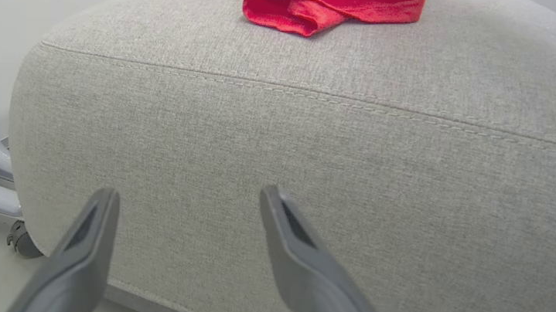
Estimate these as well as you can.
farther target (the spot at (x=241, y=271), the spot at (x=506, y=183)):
The spot at (x=241, y=271)
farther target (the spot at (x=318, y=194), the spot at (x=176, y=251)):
The spot at (x=176, y=251)
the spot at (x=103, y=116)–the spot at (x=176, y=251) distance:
0.12 m
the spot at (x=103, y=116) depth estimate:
0.26 m
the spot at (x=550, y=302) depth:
0.24 m
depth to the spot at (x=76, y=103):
0.27 m
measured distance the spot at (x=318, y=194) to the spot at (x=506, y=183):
0.10 m
